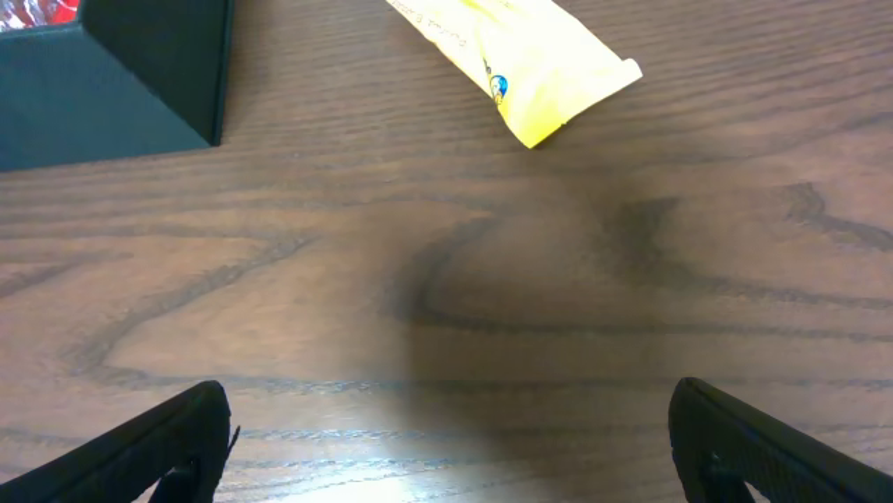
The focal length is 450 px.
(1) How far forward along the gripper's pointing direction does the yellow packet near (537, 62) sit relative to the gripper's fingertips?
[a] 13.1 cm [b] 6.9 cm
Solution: [a] 13.1 cm
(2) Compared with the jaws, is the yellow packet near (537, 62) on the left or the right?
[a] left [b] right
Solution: [b] right
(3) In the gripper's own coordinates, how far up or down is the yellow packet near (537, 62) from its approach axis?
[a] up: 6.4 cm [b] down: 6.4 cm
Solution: [a] up: 6.4 cm
